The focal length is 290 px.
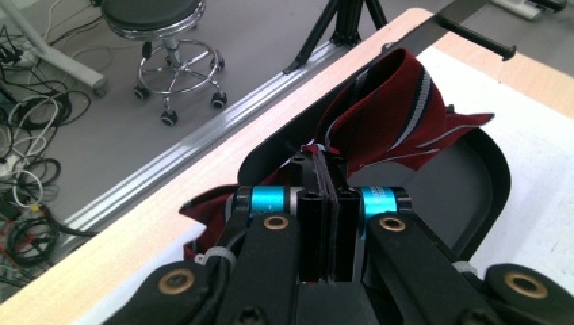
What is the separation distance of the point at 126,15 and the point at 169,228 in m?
0.823

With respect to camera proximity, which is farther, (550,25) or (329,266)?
(550,25)

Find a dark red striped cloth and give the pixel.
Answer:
[398,115]

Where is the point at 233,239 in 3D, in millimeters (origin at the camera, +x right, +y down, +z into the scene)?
(-13, 19, 74)

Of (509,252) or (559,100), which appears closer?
(509,252)

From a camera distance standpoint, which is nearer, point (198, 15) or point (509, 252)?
point (509, 252)

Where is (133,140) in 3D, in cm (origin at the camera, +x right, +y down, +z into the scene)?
(-62.4, -9.1, 118.6)

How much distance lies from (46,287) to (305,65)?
1.282 metres

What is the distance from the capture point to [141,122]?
4.046 feet

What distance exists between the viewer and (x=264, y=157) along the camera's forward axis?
0.104m

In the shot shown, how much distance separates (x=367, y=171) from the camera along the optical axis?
32.8cm

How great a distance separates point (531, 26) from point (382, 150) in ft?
6.376

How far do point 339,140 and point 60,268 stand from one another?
32.4cm

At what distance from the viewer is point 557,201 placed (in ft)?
1.021

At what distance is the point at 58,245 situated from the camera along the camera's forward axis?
96.5cm

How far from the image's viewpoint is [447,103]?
382 millimetres

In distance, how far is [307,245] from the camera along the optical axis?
8.4 centimetres

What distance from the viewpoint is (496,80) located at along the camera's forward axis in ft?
1.332
